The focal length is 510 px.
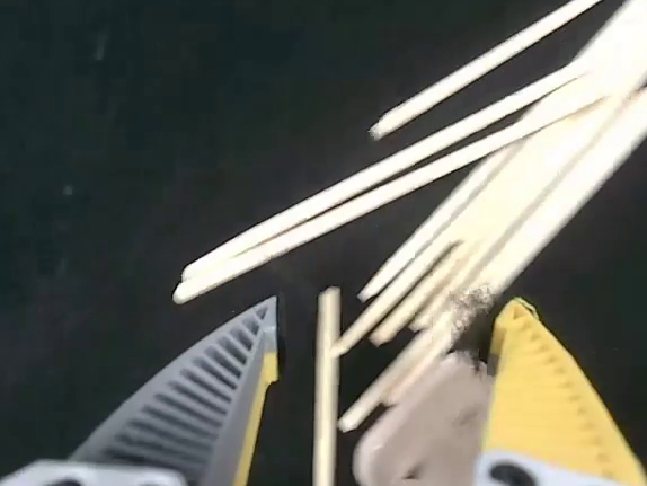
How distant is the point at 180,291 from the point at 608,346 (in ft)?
0.603

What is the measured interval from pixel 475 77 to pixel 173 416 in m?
0.175

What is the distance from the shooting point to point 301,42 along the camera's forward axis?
0.190 metres

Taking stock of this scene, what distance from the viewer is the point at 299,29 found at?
189 mm

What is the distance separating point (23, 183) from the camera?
0.169 metres

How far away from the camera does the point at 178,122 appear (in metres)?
0.180

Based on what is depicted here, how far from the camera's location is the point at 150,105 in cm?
17.7

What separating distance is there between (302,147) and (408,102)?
0.047 m

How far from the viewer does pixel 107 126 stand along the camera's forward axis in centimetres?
17.4

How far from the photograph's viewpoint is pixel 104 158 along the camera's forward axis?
175mm

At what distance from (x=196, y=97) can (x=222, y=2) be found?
0.116ft

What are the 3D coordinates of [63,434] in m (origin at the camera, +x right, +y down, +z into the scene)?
(-0.090, 0.067, 0.178)

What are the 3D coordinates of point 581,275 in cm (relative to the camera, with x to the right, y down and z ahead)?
(11.0, 1.4, 21.9)

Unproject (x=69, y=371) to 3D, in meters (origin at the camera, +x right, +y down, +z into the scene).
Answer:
(-0.088, 0.044, 0.177)

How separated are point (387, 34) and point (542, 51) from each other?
68 millimetres

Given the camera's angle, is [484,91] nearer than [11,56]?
No

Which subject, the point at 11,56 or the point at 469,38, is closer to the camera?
the point at 11,56

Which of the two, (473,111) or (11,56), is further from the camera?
(473,111)

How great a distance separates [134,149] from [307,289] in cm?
8.0

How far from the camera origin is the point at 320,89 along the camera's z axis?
192 mm

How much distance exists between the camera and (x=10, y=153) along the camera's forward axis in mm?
168
